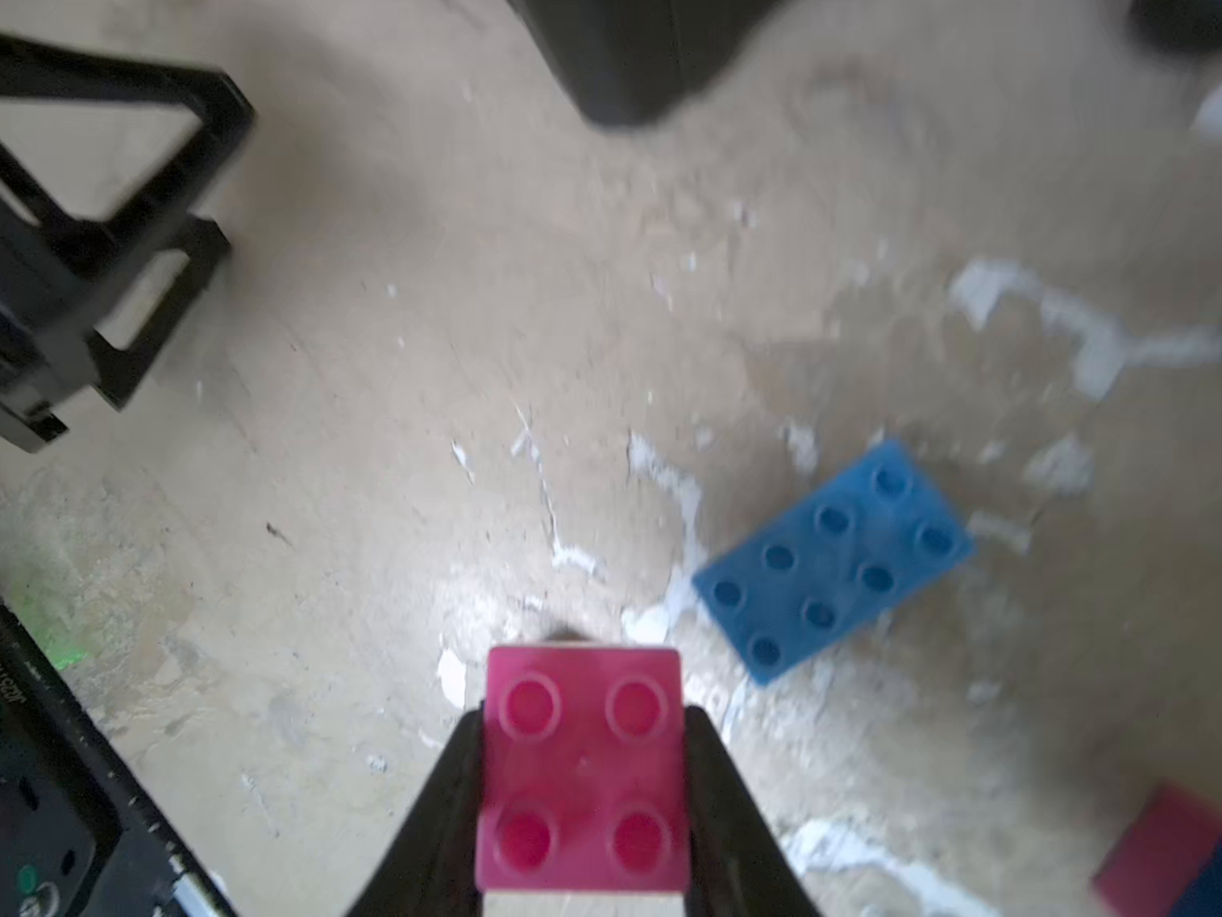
If the pink lego brick at column 581, row 824 got shoved toward the blue brick at column 871, row 535, would it move to the right from the camera's view?
(A) yes
(B) no
=> A
For which would a laser rangefinder at the camera measure a longer light flight time: the pink lego brick at column 581, row 824 or the blue brick at column 871, row 535?
(A) the blue brick
(B) the pink lego brick
=> A
Dragging both straight at the camera, does the pink lego brick at column 581, row 824 reach it before the blue brick at column 871, row 535?
(A) yes
(B) no
=> A
If the arm carries something sideways from the pink lego brick at column 581, row 824 to the blue brick at column 871, row 535, which direction does it move across the picture, left or right?
(A) left
(B) right
=> B
